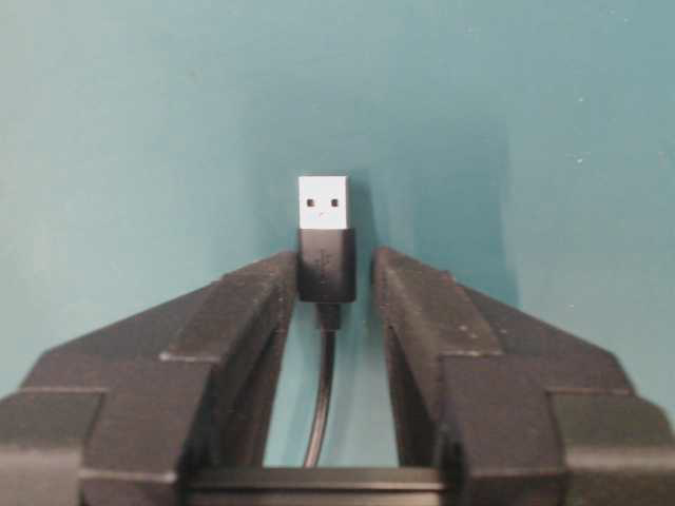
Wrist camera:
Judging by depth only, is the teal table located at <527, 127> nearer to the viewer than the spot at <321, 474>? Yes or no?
no
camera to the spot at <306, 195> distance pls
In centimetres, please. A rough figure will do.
16 centimeters
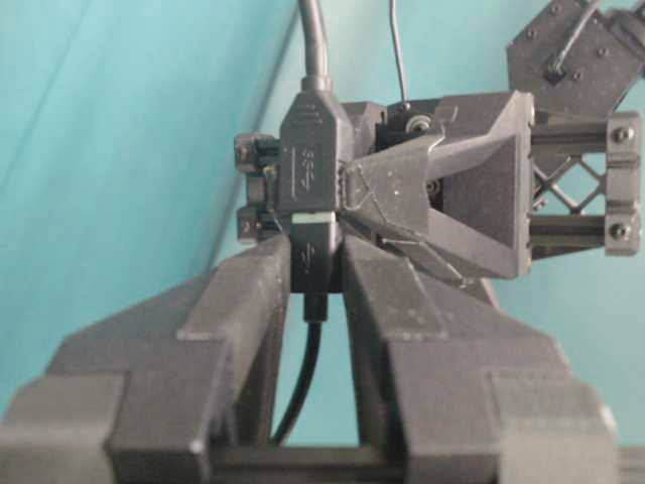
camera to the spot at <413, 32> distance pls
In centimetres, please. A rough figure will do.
51 centimeters
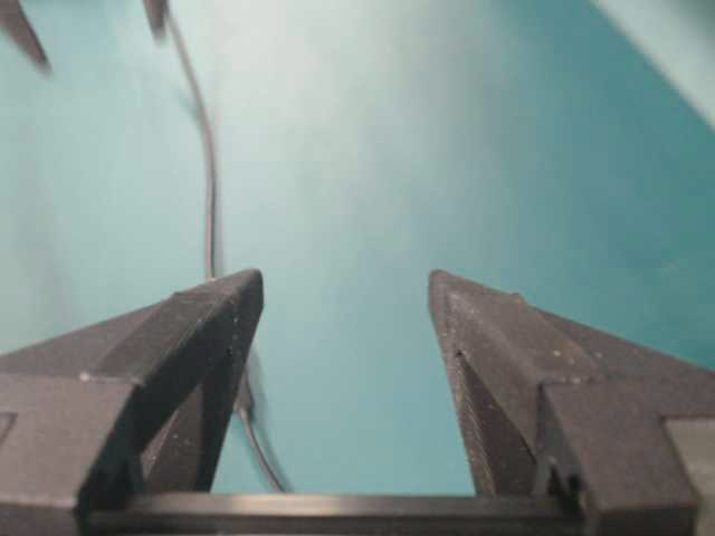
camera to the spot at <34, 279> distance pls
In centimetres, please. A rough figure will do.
42 centimeters
